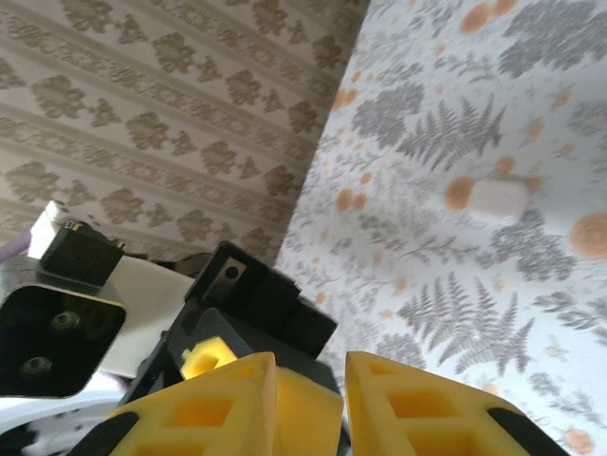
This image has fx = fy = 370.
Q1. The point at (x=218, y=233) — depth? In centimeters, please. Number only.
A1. 75.6

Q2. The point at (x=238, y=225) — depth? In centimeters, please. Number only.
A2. 77.2

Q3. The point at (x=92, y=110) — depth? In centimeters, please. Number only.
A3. 60.3

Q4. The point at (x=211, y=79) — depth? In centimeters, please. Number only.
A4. 67.7

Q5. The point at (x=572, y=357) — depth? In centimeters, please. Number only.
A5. 29.8

